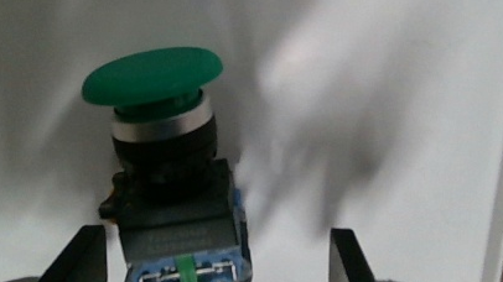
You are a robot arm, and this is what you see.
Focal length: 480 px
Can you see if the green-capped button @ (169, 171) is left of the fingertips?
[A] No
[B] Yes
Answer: B
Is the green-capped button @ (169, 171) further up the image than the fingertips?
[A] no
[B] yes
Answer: B
